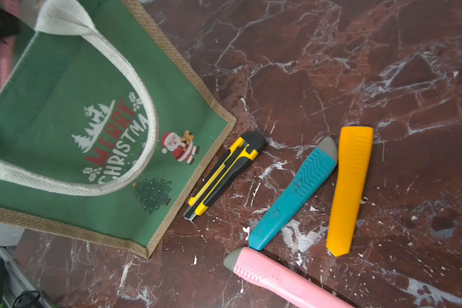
Checking: how far is the orange knife seen at (349,189) from my camera right now?
roughly 0.260 m
how long is the orange knife seen at (349,189) actually, not in the image
roughly 0.137 m
At what distance from the camera does the teal knife seen at (293,197) appear?
roughly 0.284 m
how far apart the orange knife seen at (349,189) and the yellow-and-black knife seen at (224,173)
roughly 0.163 m
